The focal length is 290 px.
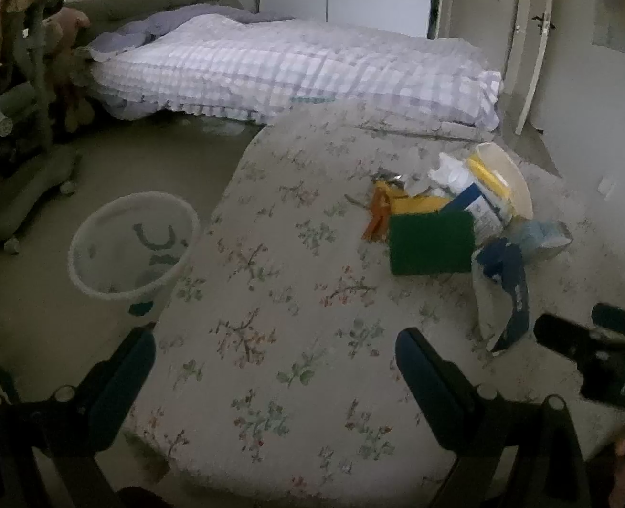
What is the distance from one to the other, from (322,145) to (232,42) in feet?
1.80

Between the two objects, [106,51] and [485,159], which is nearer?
[485,159]

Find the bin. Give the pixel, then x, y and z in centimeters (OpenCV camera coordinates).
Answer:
(134, 245), at (-28.2, -1.4, 40.6)

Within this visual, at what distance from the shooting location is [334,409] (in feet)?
0.65

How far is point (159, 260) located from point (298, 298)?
1.015 feet

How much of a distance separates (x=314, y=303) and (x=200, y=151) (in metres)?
0.95

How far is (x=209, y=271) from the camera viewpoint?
0.912 feet

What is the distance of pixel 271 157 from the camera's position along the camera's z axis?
1.380 ft

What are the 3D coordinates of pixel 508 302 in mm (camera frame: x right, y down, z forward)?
(188, 46, 231)

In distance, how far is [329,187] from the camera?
37.5cm

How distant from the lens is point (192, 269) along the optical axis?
28.0cm

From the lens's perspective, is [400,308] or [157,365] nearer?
[157,365]

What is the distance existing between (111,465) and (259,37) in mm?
1150

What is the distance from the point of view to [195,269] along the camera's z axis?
0.918 feet

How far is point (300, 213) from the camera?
33.8 centimetres

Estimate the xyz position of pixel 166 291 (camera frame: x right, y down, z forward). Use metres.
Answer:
(-0.153, 0.040, 0.283)

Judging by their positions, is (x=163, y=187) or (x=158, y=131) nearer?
(x=163, y=187)

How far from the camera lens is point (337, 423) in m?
0.19
